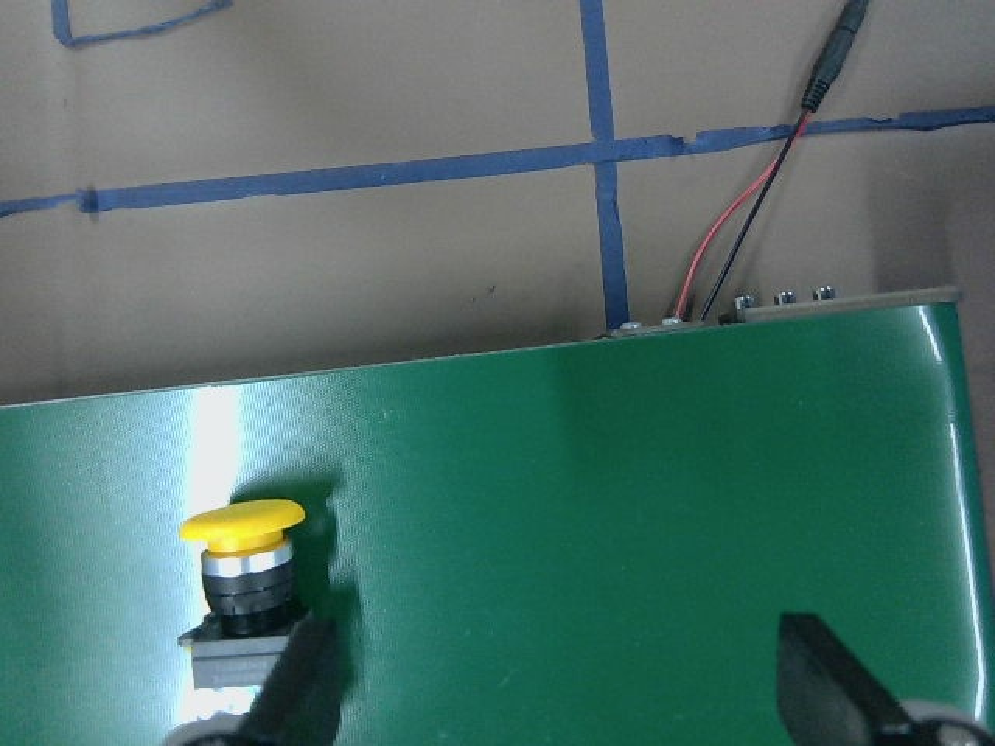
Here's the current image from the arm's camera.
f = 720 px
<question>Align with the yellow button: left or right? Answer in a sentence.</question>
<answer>Horizontally, the yellow button is offset from the gripper to the left.</answer>
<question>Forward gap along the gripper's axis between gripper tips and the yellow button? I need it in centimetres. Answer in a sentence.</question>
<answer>The yellow button lies ahead of the gripper tips, along the gripper axis, by 8.2 centimetres.</answer>
